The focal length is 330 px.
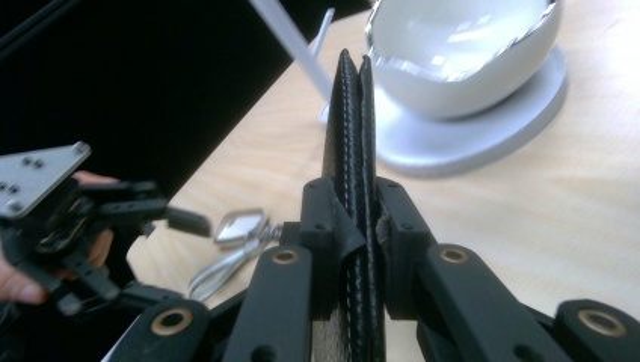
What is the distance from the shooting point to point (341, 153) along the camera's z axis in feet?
0.370

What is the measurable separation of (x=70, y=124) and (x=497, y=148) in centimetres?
72.6

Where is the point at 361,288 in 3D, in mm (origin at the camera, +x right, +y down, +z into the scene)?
(10, 26, 80)

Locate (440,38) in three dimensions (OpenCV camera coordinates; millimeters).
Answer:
(97, -115, 263)

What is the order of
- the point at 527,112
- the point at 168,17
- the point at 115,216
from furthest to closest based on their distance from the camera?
the point at 168,17 > the point at 115,216 > the point at 527,112

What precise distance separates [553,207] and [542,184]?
0.019 m

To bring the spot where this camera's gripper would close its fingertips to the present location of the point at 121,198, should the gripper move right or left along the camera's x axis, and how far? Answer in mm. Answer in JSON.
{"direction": "left", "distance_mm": 172}

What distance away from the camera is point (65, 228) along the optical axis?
0.779 ft

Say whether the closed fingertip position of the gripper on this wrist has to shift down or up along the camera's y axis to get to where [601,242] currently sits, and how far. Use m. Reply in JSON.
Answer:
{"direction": "down", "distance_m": 0.026}

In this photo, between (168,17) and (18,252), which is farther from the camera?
(168,17)

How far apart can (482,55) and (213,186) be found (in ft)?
1.220

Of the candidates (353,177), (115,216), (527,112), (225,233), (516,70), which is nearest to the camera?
(353,177)

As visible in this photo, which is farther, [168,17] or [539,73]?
[168,17]

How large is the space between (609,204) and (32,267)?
0.359 m

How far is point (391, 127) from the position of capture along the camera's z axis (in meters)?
0.311

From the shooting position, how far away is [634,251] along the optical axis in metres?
0.162

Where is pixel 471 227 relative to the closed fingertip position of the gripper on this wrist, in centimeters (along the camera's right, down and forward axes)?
(9.2, 2.4, 10.5)

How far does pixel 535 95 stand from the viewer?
24.4 centimetres

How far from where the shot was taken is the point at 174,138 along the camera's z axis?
739 millimetres

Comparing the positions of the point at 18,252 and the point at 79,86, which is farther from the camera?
the point at 79,86

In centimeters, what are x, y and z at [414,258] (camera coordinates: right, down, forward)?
(2.2, 1.8, 7.7)

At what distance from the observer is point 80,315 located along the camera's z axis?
215 millimetres

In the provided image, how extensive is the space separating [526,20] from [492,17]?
23 millimetres

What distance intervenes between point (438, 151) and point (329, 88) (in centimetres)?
17.1

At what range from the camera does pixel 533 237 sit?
192mm

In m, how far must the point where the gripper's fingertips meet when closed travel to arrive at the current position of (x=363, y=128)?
0.028

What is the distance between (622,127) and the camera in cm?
20.5
